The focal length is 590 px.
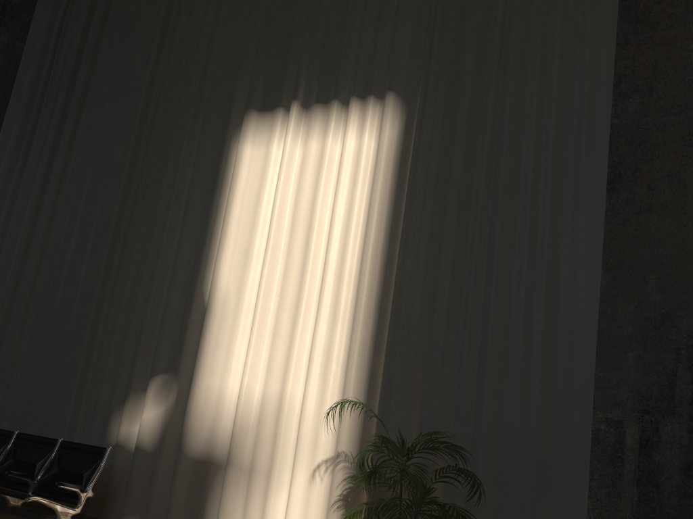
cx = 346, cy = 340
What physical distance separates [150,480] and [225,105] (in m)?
4.03

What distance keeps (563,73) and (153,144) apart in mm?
4462

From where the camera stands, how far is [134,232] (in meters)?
6.57

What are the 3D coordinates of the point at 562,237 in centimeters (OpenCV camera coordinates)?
(167, -79, 461)

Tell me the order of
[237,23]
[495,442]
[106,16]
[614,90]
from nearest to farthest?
[495,442] → [614,90] → [237,23] → [106,16]

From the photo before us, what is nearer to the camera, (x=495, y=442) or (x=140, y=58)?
(x=495, y=442)

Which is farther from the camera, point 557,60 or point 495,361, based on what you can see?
point 557,60

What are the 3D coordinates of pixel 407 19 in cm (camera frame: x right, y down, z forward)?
(59, -309, 573)

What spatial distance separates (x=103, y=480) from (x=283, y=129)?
4.00 metres

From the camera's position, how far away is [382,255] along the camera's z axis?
528 cm

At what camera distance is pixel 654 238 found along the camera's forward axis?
14.8 feet

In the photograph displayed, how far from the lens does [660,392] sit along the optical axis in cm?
425

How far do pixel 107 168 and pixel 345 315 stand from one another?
3.78 meters

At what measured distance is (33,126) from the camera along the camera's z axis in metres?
7.83

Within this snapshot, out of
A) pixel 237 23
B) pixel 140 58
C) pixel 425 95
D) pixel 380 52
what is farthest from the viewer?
pixel 140 58

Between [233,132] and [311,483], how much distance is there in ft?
12.4

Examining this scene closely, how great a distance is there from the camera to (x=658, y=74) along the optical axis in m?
4.78

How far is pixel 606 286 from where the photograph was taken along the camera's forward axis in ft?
15.0

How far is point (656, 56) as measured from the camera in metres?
4.82

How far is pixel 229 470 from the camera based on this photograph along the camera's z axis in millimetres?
5296

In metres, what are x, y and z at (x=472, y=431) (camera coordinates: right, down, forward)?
(0.97, 0.70, 4.56)

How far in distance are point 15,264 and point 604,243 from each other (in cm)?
659

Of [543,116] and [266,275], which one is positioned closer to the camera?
[543,116]
